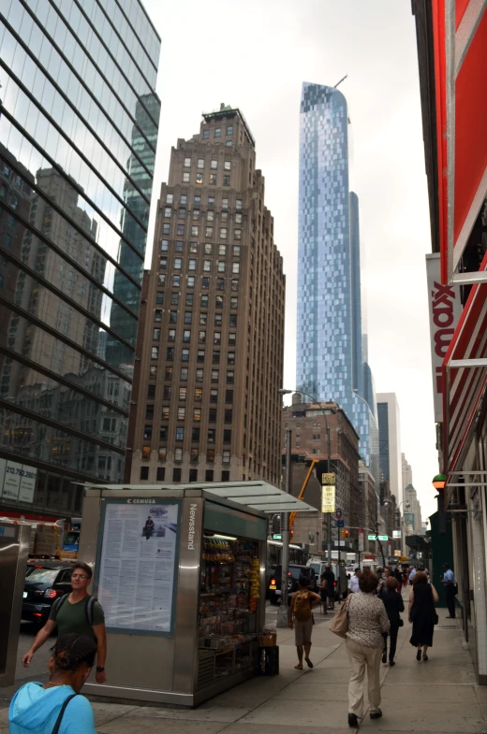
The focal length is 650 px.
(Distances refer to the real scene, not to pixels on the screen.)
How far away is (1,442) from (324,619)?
92.5ft

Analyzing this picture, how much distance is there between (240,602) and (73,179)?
159 ft

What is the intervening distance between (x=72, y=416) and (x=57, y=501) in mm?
6904

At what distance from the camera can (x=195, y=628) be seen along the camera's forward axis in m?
9.14

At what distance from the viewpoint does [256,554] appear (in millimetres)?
13055

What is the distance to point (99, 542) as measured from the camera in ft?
32.9

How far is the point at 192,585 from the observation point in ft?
30.5

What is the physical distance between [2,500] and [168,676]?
125 feet

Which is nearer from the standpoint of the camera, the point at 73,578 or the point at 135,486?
the point at 73,578

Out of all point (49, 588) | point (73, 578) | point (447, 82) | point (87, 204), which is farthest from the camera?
point (87, 204)

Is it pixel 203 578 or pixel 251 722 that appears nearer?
pixel 251 722

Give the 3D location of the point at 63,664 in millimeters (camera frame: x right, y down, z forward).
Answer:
(-914, 1511, 3287)

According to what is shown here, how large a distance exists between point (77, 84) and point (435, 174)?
149 ft

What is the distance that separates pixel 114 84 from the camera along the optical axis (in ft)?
205

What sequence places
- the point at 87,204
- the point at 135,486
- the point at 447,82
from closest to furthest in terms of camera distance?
the point at 447,82 → the point at 135,486 → the point at 87,204

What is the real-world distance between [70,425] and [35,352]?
7673 millimetres

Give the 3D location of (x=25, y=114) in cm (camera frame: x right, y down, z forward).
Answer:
(-1581, -1836, 4706)

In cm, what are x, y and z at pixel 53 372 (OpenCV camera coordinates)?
(-1473, 44, 5034)

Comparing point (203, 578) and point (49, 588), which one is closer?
point (203, 578)

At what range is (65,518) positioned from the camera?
51.9 m

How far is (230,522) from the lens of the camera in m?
10.9

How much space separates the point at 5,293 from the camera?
45062 mm

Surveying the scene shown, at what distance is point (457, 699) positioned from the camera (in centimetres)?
947
